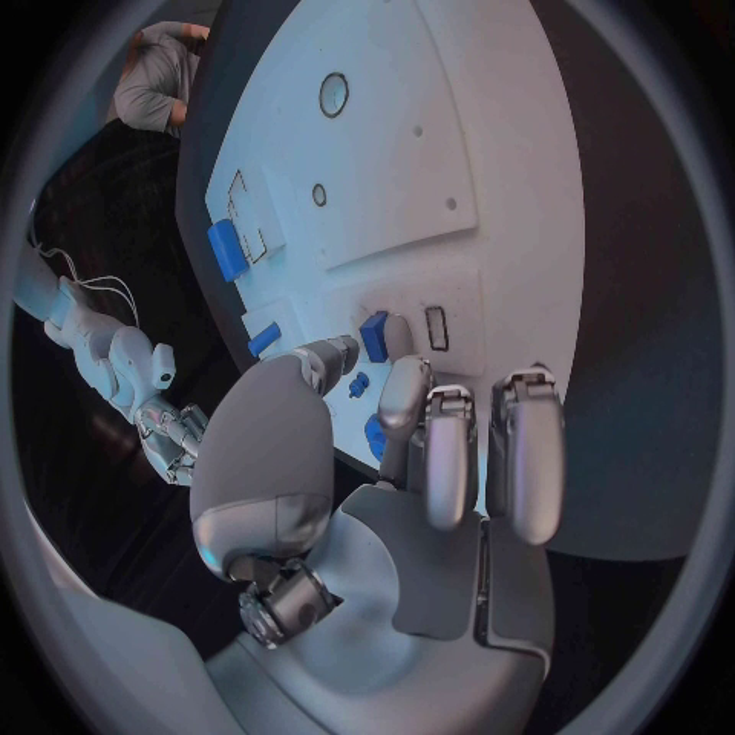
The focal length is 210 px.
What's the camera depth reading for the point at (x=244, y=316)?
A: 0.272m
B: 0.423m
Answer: A: 0.272m
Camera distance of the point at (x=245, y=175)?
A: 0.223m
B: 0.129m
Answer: B: 0.129m
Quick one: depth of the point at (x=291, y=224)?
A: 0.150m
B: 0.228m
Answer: A: 0.150m
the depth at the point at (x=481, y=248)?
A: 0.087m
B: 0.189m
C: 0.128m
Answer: A: 0.087m
